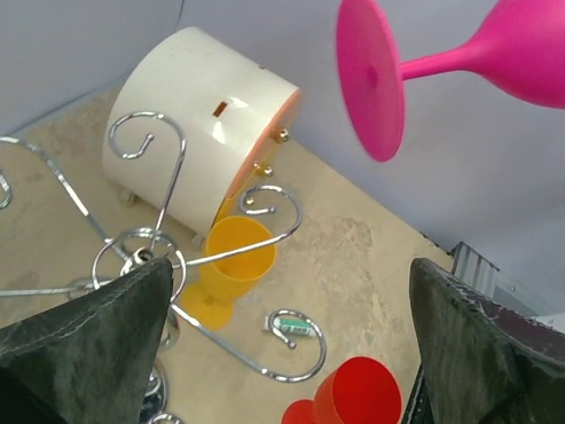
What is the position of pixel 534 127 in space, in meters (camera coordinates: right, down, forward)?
(0.417, -0.139, 0.700)

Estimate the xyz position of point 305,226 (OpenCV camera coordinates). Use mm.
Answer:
(41, 25, 791)

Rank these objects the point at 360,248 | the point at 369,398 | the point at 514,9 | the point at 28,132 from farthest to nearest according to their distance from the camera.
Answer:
the point at 360,248 → the point at 28,132 → the point at 369,398 → the point at 514,9

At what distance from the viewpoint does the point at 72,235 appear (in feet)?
2.07

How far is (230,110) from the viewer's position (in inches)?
20.59

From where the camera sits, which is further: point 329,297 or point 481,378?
point 329,297

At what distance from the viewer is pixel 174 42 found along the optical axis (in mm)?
544

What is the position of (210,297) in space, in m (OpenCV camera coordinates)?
(-0.101, 0.119, 0.641)

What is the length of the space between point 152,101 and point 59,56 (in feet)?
0.90

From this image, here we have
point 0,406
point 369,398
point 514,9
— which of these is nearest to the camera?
point 0,406

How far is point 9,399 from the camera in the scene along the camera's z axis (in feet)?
0.23

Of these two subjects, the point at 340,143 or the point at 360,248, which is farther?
the point at 340,143

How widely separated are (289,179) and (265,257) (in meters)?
0.32

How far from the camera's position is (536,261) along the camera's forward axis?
33.48 inches

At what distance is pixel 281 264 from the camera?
0.73 metres

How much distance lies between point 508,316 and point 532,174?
0.77 metres

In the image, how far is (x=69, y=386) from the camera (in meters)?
0.09

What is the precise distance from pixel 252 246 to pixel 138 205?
251 millimetres

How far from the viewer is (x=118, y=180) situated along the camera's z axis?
605 millimetres

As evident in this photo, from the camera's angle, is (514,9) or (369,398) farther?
(369,398)

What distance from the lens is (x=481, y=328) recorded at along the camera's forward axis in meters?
0.09

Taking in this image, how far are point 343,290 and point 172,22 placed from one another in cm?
62.6

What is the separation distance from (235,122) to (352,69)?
0.34 meters
